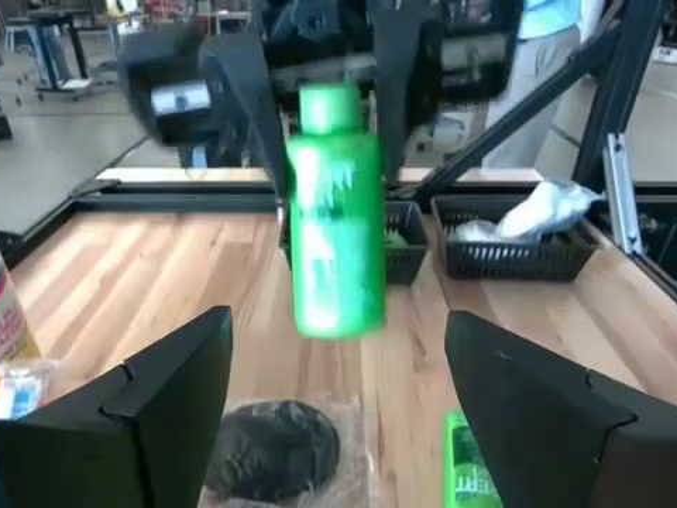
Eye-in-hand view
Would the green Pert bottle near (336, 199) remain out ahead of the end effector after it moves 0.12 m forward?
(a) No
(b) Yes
(a) No
